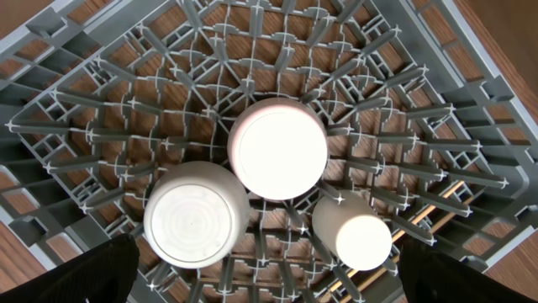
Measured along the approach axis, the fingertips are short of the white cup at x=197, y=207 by 6.1 inches.
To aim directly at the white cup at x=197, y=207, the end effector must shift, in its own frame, down.
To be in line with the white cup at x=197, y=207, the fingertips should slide 2.9 inches left.
